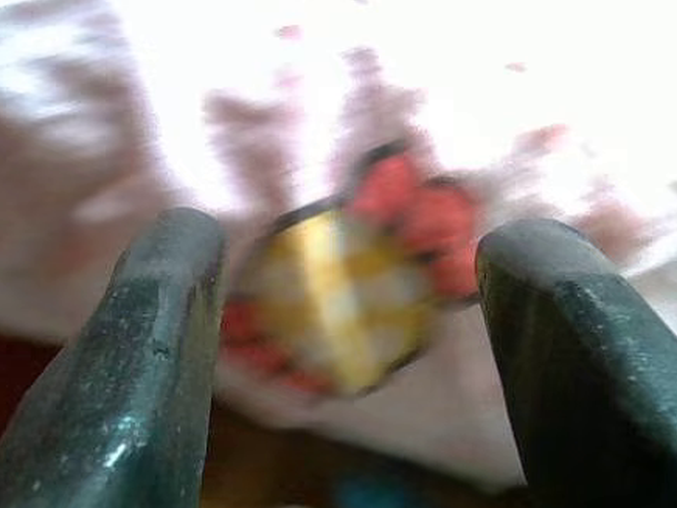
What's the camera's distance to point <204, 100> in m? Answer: 0.194 metres
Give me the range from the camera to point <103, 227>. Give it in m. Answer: 0.200 metres
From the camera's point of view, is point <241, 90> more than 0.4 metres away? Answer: Nope
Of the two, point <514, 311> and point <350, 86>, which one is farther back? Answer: Point <350, 86>
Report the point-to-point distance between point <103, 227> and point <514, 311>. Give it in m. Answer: 0.152 metres
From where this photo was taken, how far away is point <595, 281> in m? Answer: 0.074 metres
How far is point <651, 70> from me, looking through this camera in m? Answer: 0.201 metres
